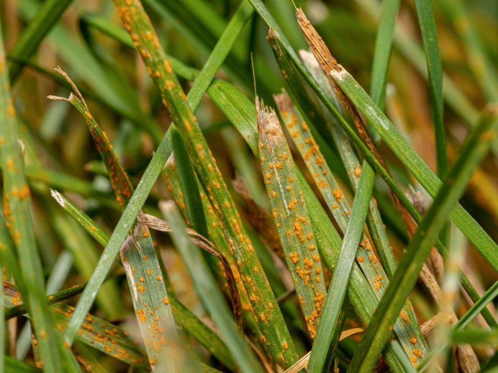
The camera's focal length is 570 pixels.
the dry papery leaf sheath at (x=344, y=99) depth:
0.06 meters
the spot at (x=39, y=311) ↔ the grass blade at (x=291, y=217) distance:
0.02 meters
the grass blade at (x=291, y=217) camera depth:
0.05 meters
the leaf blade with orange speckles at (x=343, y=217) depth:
0.06 meters
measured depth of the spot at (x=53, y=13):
0.07 meters
